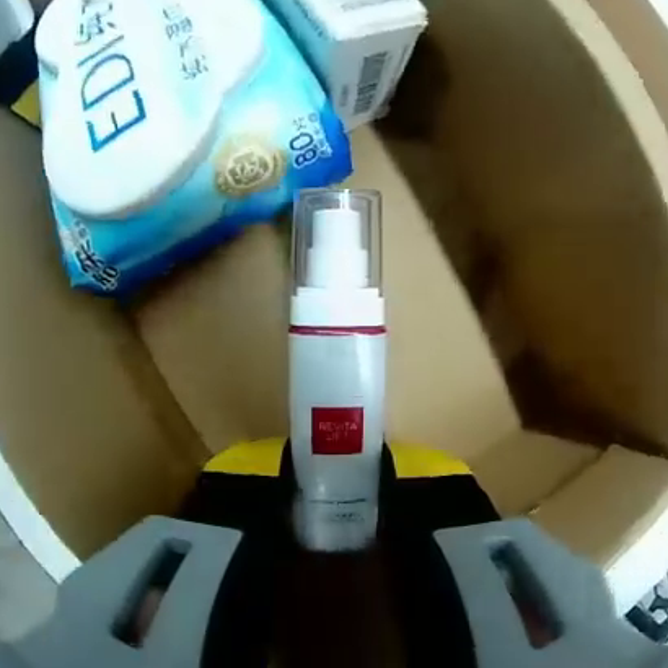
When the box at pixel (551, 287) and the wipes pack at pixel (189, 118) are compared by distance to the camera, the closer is the wipes pack.
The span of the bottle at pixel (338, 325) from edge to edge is 2.6 centimeters.
